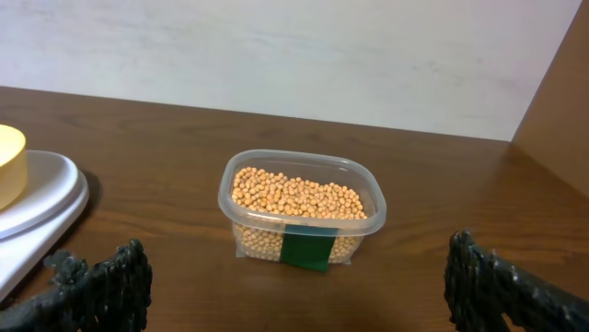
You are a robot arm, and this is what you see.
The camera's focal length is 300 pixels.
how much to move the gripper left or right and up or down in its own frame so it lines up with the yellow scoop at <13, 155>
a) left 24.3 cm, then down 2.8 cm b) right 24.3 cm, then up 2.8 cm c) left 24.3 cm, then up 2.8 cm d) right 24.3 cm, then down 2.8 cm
a
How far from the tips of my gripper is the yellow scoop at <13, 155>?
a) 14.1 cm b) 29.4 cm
b
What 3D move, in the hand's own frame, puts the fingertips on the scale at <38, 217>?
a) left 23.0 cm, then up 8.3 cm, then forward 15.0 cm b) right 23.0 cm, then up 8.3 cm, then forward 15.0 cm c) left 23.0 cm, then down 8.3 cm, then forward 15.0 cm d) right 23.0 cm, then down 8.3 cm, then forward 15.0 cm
c
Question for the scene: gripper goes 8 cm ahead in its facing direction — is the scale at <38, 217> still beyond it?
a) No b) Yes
b
